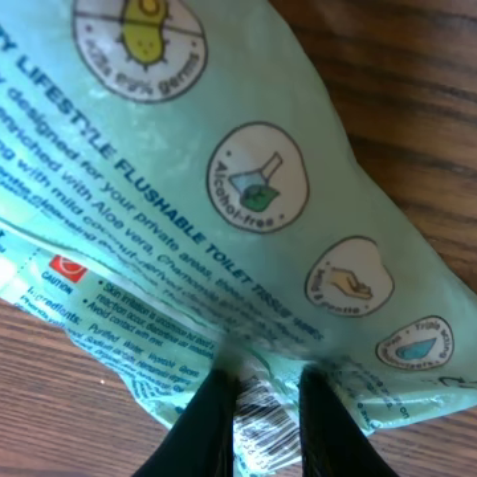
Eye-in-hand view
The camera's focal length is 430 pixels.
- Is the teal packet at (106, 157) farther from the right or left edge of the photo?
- right
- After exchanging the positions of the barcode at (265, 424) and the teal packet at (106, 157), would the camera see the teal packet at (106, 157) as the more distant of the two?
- yes
